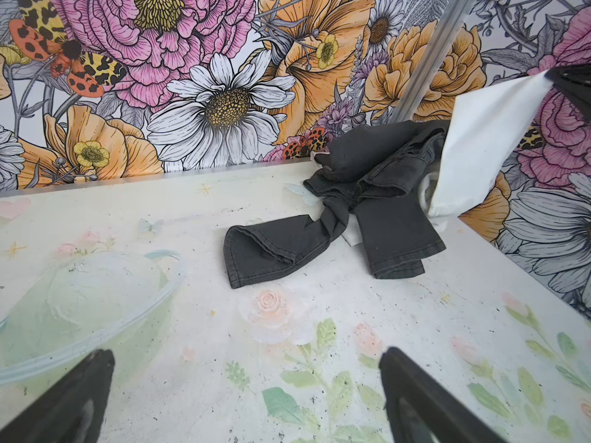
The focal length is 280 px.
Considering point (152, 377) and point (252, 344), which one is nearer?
point (152, 377)

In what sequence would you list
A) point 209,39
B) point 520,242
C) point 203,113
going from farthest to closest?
point 520,242
point 203,113
point 209,39

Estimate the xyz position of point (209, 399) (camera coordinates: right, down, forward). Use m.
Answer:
(-0.101, 0.192, 0.314)

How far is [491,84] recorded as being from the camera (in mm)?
734

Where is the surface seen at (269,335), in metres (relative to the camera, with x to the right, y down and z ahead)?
(-0.040, 0.148, 0.391)

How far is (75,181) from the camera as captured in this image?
0.487m

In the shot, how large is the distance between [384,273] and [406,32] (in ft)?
1.871

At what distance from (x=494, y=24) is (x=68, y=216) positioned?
976 millimetres

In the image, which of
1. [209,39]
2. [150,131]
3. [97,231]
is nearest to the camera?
[97,231]

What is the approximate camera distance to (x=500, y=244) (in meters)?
0.786

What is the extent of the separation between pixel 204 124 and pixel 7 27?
0.331 meters

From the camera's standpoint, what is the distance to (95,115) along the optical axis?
1.433 feet

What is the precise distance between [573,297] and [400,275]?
436mm

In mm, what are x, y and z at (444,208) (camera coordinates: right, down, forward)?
(243, -22, 514)

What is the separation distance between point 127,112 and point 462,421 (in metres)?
0.576

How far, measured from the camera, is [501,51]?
2.325 ft

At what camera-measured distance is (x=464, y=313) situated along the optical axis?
1.764 ft

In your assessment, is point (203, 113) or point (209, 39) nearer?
point (209, 39)

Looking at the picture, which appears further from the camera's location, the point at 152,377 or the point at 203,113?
the point at 203,113

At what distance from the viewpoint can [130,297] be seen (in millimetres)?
358

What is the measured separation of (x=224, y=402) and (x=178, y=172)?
1.494ft

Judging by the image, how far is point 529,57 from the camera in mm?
674

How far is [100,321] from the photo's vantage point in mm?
325
